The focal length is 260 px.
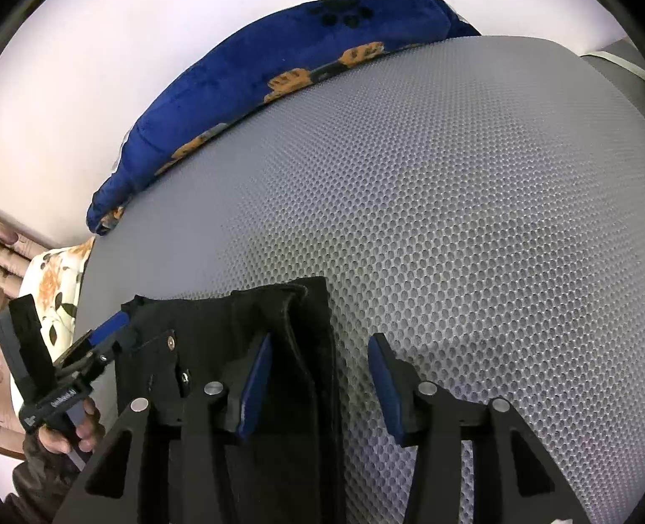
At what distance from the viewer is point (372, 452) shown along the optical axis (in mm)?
112

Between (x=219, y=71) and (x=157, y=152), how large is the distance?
16.4 cm

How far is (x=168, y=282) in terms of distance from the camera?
0.826 ft

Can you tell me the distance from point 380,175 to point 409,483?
0.20m

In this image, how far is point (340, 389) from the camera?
0.14 m

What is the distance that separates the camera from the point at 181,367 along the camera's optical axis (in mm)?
144

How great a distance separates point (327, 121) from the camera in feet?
0.77

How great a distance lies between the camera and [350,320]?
15.0 cm

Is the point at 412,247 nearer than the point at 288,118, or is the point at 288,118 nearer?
the point at 412,247

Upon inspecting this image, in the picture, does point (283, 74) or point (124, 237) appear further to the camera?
point (124, 237)

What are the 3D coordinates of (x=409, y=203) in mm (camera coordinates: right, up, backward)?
(57, 39, -163)

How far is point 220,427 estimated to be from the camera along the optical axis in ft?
0.20

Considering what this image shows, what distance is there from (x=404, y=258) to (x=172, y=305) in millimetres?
164

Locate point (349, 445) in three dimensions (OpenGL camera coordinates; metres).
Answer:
(0.016, -0.102, -0.118)

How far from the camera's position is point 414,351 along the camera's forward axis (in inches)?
5.05

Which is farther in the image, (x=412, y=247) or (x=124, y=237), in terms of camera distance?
(x=124, y=237)

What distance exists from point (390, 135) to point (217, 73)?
240mm
